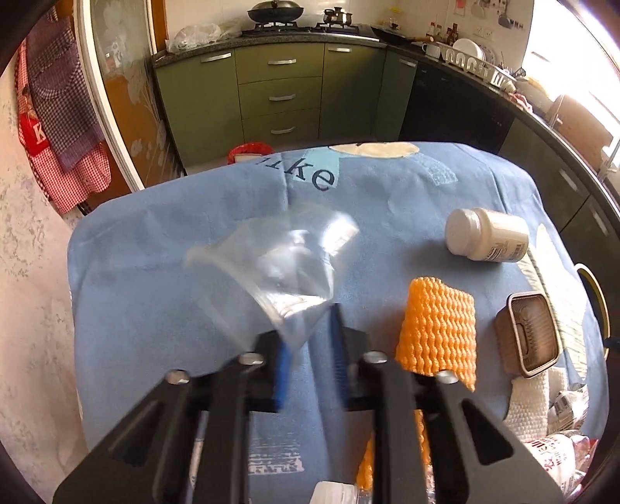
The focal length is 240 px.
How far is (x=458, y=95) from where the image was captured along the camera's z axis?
0.707m

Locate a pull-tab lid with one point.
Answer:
(529,335)

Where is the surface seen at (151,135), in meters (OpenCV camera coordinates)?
(-0.677, -0.521, 0.772)

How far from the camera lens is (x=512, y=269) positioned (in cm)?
18.1

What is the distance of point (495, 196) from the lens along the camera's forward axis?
0.227m

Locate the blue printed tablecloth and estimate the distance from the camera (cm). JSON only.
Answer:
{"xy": [155, 310], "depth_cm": 14.7}

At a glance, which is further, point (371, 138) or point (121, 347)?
point (371, 138)

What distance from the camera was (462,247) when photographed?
0.556 feet

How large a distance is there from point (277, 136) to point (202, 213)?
129.4 cm

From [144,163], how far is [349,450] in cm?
98.5

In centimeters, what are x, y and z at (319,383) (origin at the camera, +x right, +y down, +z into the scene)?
(0.7, 7.8, 13.1)

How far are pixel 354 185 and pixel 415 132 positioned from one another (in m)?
1.201

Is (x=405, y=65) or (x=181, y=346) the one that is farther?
(x=405, y=65)

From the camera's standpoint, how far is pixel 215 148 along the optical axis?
3.967 feet

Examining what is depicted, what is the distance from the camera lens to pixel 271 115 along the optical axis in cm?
116.4

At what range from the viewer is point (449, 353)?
0.367ft

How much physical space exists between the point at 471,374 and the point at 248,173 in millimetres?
231

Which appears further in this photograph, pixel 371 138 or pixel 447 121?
pixel 371 138

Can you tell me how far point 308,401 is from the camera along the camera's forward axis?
124mm
